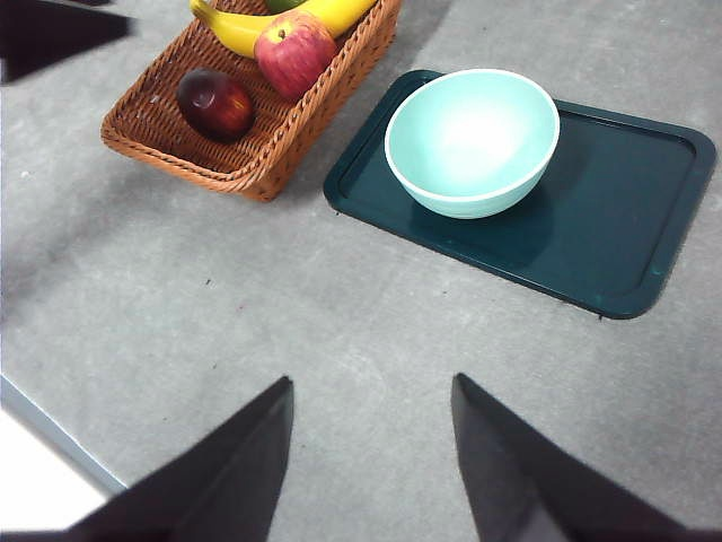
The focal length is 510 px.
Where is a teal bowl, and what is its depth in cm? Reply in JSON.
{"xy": [469, 143], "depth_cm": 41.1}
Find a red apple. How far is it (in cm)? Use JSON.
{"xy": [295, 50], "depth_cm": 43.1}
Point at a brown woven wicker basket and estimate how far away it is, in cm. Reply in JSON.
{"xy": [147, 129], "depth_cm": 48.9}
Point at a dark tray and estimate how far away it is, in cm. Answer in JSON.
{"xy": [592, 239], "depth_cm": 35.8}
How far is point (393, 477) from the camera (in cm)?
31.7
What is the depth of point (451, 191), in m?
0.40
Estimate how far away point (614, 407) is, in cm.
30.7
